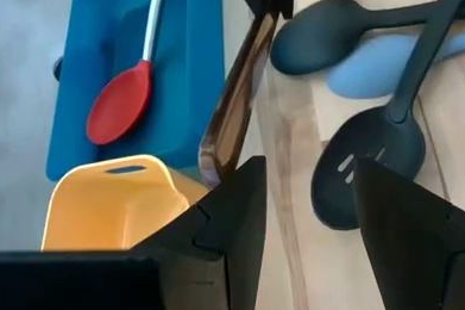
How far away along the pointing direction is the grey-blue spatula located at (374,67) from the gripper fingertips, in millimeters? around 211mm
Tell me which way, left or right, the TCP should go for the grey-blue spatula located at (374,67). right
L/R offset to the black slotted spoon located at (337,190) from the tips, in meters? right: 0.035m
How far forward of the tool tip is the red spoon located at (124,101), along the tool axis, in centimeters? around 31.4cm
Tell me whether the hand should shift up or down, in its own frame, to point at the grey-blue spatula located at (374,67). down
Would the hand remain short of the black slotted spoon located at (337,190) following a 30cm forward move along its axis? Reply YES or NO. NO
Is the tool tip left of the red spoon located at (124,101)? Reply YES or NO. NO
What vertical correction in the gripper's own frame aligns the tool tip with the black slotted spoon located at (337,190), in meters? down: 0.104m
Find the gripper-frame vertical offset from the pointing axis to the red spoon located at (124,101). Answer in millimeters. down: 91mm
